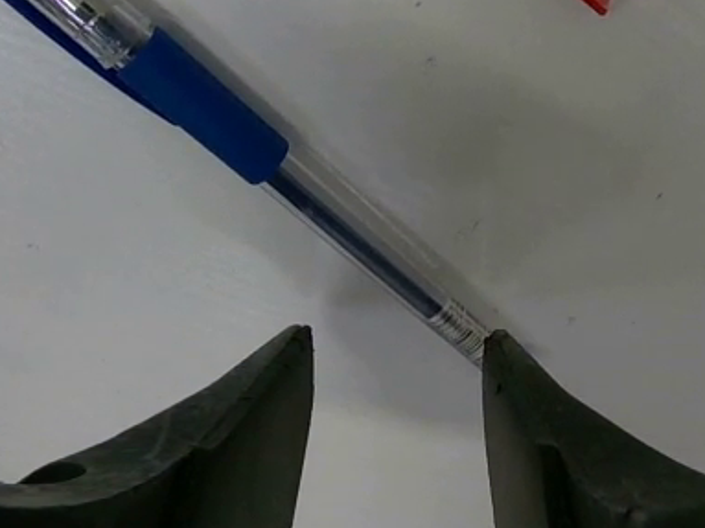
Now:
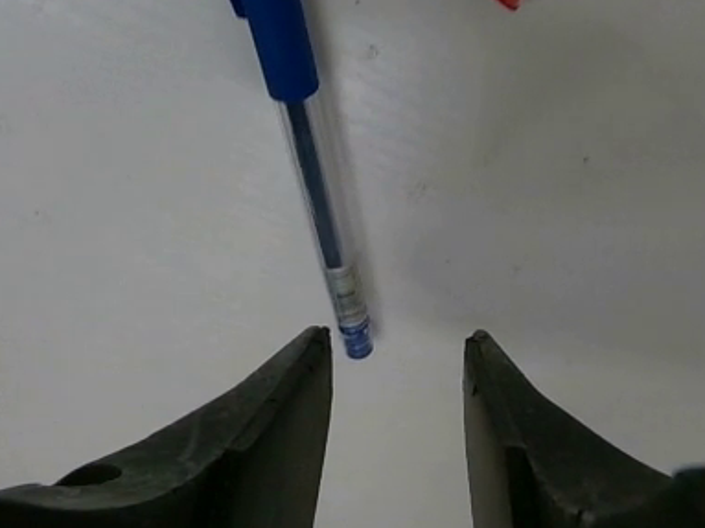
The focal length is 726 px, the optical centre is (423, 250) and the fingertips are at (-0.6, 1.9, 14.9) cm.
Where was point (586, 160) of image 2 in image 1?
[659, 197]
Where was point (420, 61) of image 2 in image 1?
[485, 76]
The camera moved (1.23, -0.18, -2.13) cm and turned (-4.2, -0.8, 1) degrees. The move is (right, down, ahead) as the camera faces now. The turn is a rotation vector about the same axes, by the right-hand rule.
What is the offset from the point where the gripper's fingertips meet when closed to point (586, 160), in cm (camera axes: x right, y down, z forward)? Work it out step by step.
Match in image 1: (659, 197)
Lens distortion: small
With the camera's turn undone = (659, 197) rotated by (4.2, 0.8, -1) degrees = (671, 138)
Parallax in x = 671 - 586 = 85 px
Pixels from centre = 671 - 423 = 248 px
Depth = (focal length · move right - pixels from centre · move ahead) / parallax = (726 · 1.23 - 248 · (-2.13)) / 85 = (892.98 - (-528.24)) / 85 = 1421.22 / 85 = 16.7 cm
Right of the camera = (x - centre x) · depth / focal length = (586 - 423) · 16.7 / 726 = 3.7 cm
Down from the camera = (y - centre y) · depth / focal length = (160 - 250) · 16.7 / 726 = -2.1 cm
From the fingertips = (right, down, depth) - fingertips = (3.7, -2.1, 16.7) - (-0.6, 1.9, 14.9) = (4.3, -4.0, 1.8) cm
Between the fingers? no
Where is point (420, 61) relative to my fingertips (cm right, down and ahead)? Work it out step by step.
Match in image 1: (485, 76)
Lens distortion: small
With the camera's turn undone = (485, 76) rotated by (4.2, 0.8, -1) degrees = (493, 17)
Parallax in x = 493 - 420 = 73 px
Pixels from centre = 493 - 423 = 70 px
Depth = (focal length · move right - pixels from centre · move ahead) / parallax = (726 · 1.23 - 70 · (-2.13)) / 73 = (892.98 - (-149.1)) / 73 = 1042.08 / 73 = 14.3 cm
Right of the camera = (x - centre x) · depth / focal length = (420 - 423) · 14.3 / 726 = -0.1 cm
Down from the camera = (y - centre y) · depth / focal length = (61 - 250) · 14.3 / 726 = -3.7 cm
From the fingertips = (right, down, depth) - fingertips = (-0.1, -3.7, 14.3) - (-0.6, 1.9, 14.9) = (0.5, -5.6, -0.6) cm
Between the fingers? no
